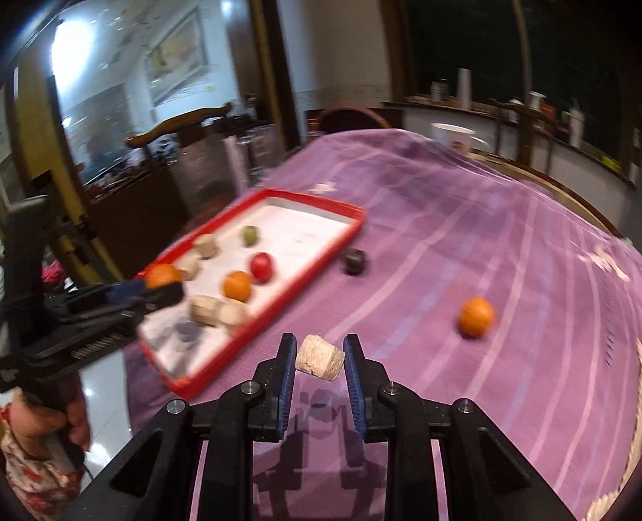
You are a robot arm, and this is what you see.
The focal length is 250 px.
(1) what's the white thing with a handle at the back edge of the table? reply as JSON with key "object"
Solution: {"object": "mug"}
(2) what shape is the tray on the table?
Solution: The tray is rectangular.
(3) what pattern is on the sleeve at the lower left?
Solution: The sleeve has a floral-looking print.
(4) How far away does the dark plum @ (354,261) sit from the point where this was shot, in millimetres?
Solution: I'd estimate 257 mm.
